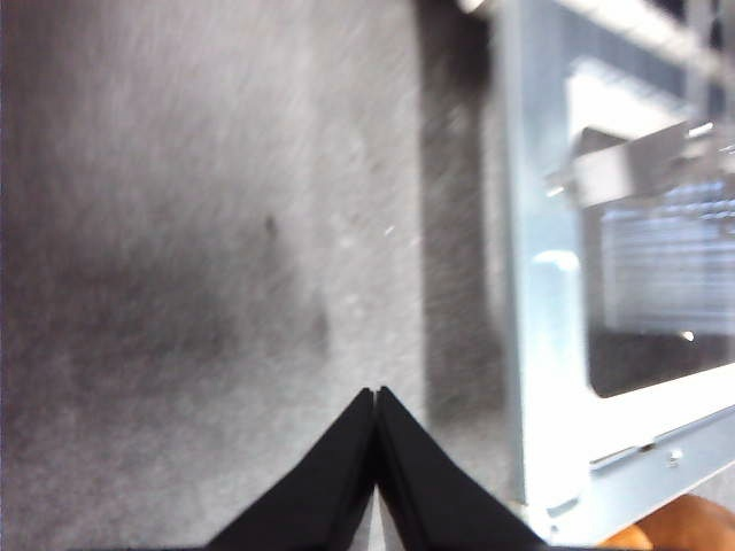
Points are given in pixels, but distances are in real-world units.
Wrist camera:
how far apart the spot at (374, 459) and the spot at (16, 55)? 11.4 cm or so.
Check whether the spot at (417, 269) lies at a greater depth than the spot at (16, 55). Yep
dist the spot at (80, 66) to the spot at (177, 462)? They're about 9.4 cm apart.
